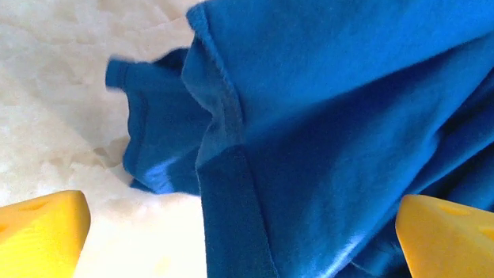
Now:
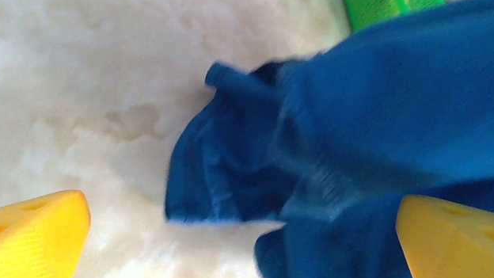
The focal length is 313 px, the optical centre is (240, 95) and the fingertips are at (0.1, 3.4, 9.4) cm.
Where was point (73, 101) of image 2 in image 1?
[68, 144]
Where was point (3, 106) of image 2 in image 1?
[19, 155]
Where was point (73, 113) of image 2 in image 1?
[68, 153]
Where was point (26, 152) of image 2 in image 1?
[39, 186]
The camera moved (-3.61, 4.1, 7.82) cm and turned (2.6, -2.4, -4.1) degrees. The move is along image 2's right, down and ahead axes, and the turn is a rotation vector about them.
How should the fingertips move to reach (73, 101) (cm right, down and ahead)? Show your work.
Match in image 1: (68, 144)
Lens distortion: small
Corrected for the turn = (68, 144) rotated by (-2.6, 2.4, 4.1) degrees = (80, 146)
Shift in y = 146 - 101 = 45 px
Pixels from centre = 146 - 95 = 51 px
Depth = (focal length * move down - pixels from centre * move ahead) / shift = (313 * 4.1 - 51 * 7.82) / 45 = (1283.3 - 398.82) / 45 = 884.48 / 45 = 19.7 cm
Right of the camera = (x - centre x) * depth / focal length = (73 - 240) * 19.7 / 313 = -10.5 cm
Down from the camera = (y - centre y) * depth / focal length = (101 - 95) * 19.7 / 313 = 0.4 cm
From the fingertips = (right, down, depth) - fingertips = (-10.5, 0.4, 19.7) - (0.1, 3.4, 9.4) = (-10.6, -3.0, 10.3) cm
Is that point where the fingertips would close? no
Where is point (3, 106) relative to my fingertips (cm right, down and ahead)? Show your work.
Match in image 1: (19, 155)
Lens distortion: small
Corrected for the turn = (19, 155) rotated by (-2.6, 2.4, 4.1) degrees = (32, 153)
Shift in y = 153 - 106 = 47 px
Pixels from centre = 153 - 95 = 58 px
Depth = (focal length * move down - pixels from centre * move ahead) / shift = (313 * 4.1 - 58 * 7.82) / 47 = (1283.3 - 453.56) / 47 = 829.74 / 47 = 17.7 cm
Right of the camera: about -13.6 cm
Down from the camera: about 0.6 cm
From the fingertips = (right, down, depth) - fingertips = (-13.6, 0.6, 17.7) - (0.1, 3.4, 9.4) = (-13.7, -2.8, 8.3) cm
Is that point where the fingertips would close? no
